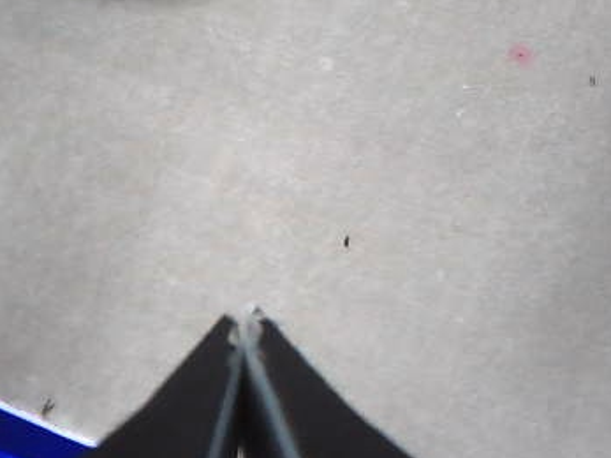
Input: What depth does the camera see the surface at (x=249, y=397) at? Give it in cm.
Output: It's roughly 11.2 cm from the lens.
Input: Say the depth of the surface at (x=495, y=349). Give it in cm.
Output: Around 38.0 cm.
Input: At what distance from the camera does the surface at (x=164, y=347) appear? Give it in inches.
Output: 15.0 in.
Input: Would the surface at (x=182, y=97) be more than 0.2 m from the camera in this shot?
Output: Yes
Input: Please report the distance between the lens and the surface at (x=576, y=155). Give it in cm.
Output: The depth is 40.1 cm.
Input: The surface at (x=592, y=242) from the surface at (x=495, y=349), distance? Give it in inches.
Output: I get 2.8 in.
